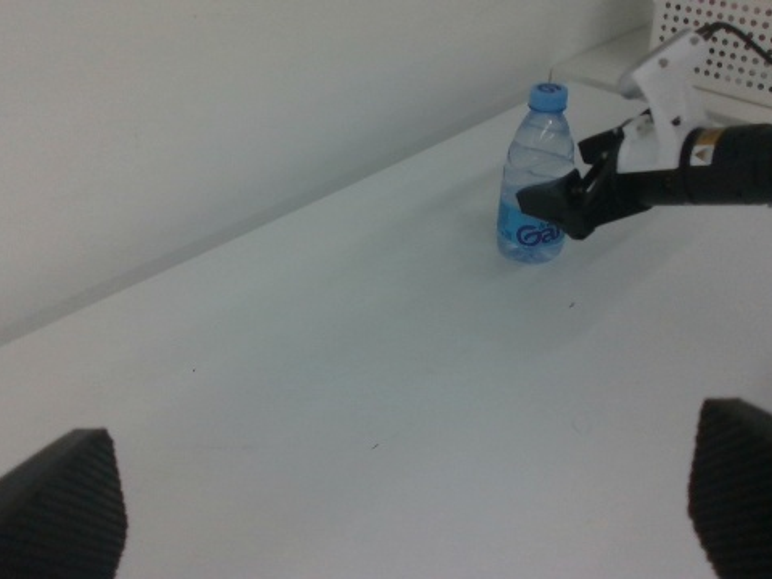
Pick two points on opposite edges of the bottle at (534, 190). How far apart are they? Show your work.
Real size ≈ 16.4 cm
Edge pixels: (525, 263), (549, 84)
Size in pixels = √((549 − 525)² + (263 − 84)²) = 181 px
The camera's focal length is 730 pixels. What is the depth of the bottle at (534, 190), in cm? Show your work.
Distance = focal length × real size / size in pixels = 730 × 16.4 / 181 = 66.1 cm
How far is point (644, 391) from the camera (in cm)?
55.9
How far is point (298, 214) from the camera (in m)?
0.764
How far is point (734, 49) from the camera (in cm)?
94.2
